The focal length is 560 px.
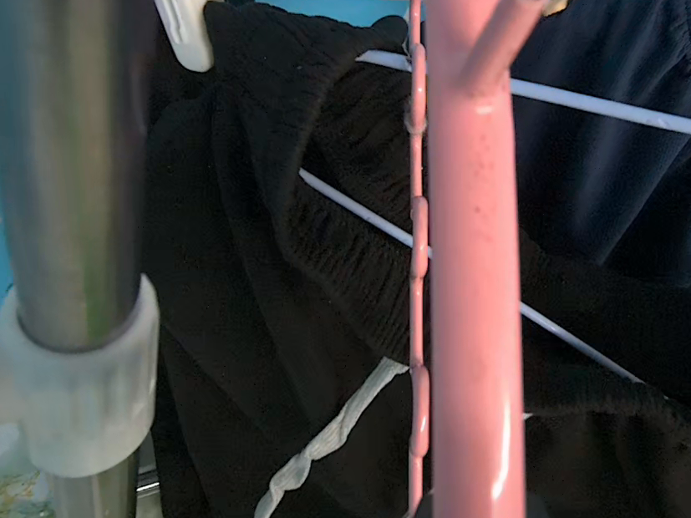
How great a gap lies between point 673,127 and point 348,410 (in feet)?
0.674

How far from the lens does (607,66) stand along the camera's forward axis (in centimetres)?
26.4

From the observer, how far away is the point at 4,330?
118 millimetres

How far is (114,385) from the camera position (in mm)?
126

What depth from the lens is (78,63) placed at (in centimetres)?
7.2

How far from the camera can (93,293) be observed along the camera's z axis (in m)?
0.106

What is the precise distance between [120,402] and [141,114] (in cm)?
6.9

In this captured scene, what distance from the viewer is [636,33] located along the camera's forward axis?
0.249 m

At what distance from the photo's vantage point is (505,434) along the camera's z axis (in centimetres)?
7.1

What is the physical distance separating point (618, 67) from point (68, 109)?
262mm

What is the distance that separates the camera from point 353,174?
0.704ft

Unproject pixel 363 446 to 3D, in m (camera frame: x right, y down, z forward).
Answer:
(0.013, 0.088, 0.299)

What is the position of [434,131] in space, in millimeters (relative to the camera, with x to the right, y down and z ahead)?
(13, -17, 75)

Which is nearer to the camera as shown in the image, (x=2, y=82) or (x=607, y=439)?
(x=2, y=82)

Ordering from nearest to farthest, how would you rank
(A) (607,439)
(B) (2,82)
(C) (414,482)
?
(B) (2,82), (A) (607,439), (C) (414,482)

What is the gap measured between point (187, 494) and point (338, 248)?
1.045 feet

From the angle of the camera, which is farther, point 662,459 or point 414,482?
point 414,482

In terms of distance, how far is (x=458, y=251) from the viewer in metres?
0.072

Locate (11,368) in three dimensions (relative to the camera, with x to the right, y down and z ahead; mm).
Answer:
(-58, 18, 120)

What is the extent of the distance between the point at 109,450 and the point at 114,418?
14mm

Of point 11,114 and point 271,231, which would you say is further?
point 271,231

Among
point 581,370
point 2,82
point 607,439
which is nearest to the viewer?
point 2,82

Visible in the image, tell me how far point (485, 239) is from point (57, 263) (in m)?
0.068
